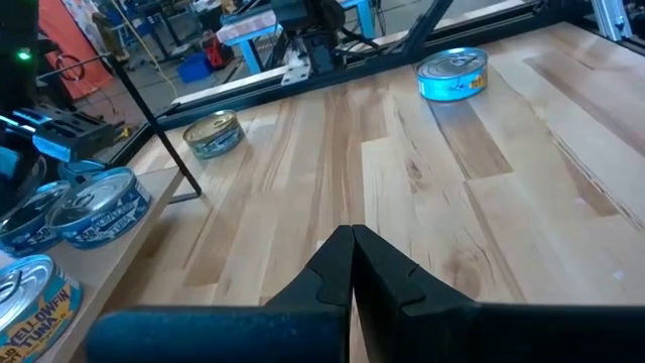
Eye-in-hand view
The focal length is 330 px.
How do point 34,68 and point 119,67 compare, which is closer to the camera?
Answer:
Should be point 34,68.
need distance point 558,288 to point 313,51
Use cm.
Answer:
approx 46.6 cm
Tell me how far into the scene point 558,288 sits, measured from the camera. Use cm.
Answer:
About 19.5 cm.
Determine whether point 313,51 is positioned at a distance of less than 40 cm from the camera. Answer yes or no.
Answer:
No
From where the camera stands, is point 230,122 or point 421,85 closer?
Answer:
The closer one is point 421,85.
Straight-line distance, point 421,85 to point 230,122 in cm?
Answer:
Looks like 27.4 cm.
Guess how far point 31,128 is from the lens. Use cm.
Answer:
Maybe 25.7 cm.
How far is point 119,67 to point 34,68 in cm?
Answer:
6.7 cm or so.
